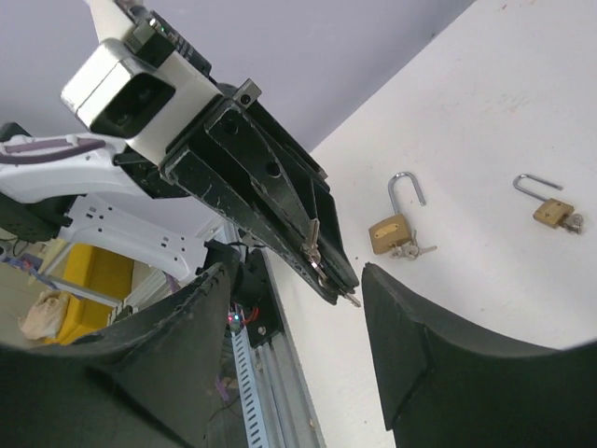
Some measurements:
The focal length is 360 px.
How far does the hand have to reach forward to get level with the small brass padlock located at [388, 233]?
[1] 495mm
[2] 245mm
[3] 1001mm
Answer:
2
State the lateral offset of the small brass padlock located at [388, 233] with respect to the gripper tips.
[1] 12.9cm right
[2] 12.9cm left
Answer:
1
